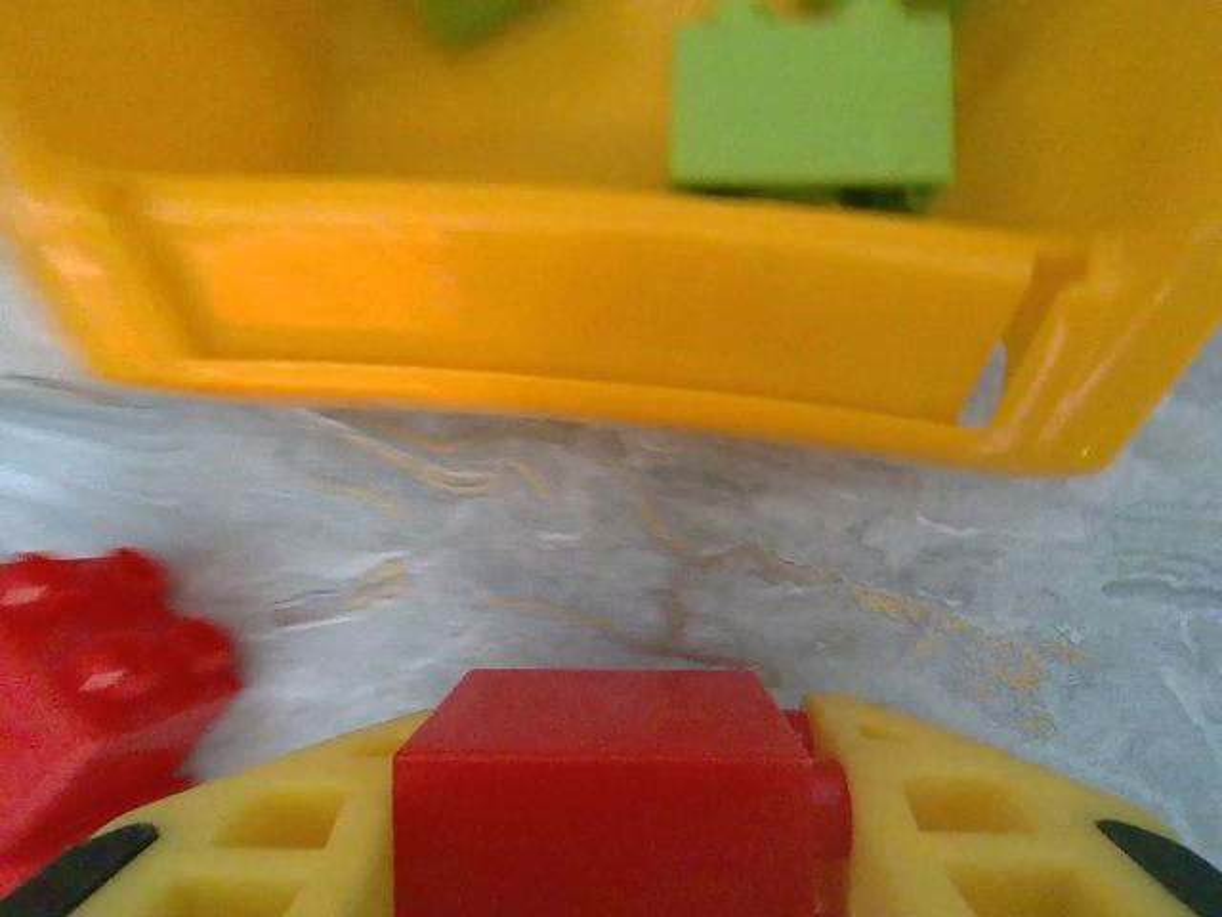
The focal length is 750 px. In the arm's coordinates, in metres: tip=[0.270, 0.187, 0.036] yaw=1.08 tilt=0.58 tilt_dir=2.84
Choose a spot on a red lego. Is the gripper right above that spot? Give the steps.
Red lego: at (611, 784)
Going straight down, the gripper lands at: (622, 741)
Gap right in the image ≈ 0.003 m
Gap up in the image ≈ 0.004 m
Image right, in the arm's axes = (cos(yaw), sin(yaw)) = (cos(1.08), sin(1.08)) = (0.471, 0.882)
Image up, in the arm's axes = (-sin(yaw), cos(yaw)) = (-0.882, 0.471)
Move = gap right · image right + gap up · image up = 0.003 · (0.471, 0.882) + 0.004 · (-0.882, 0.471) = (-0.002, 0.005) m
Goal = tip + move = (0.270, 0.187) + (-0.002, 0.005) = (0.268, 0.192) m
Length of the move = √((-0.002)² + 0.005²) = 0.005 m
Lined up (within 0.02 m)? 0.005 < 0.02, so yes
